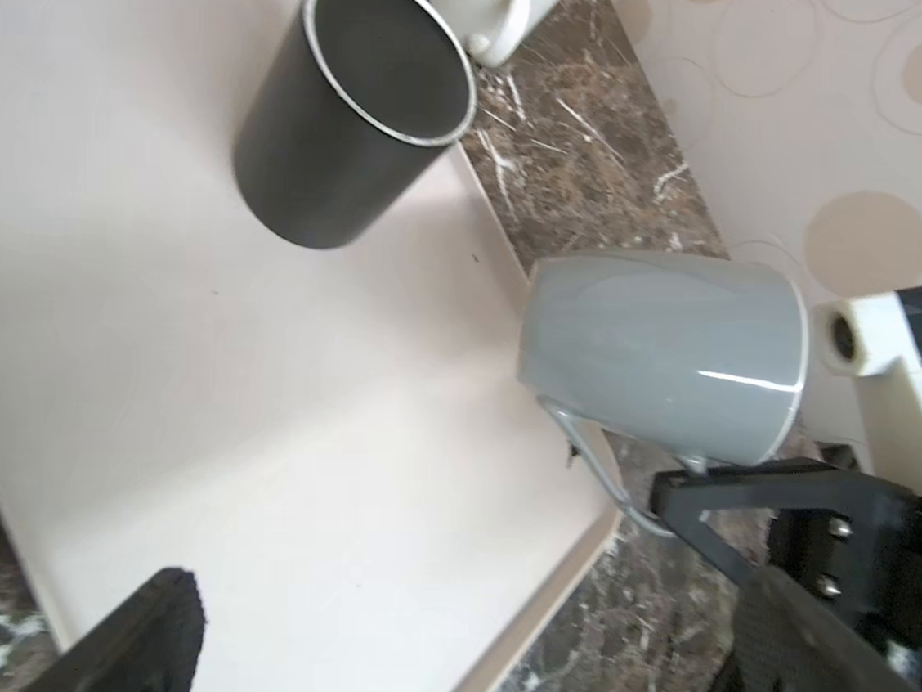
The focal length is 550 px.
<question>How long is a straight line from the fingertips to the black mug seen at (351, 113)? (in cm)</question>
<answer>That's about 16 centimeters.</answer>
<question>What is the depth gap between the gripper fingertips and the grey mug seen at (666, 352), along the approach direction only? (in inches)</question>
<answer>4 inches.</answer>
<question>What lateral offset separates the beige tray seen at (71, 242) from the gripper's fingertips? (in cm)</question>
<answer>Roughly 15 centimeters to the left.</answer>
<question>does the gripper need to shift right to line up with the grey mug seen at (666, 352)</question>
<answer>Yep</answer>
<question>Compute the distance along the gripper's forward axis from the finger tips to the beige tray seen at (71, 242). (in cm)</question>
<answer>Around 14 centimeters forward.</answer>
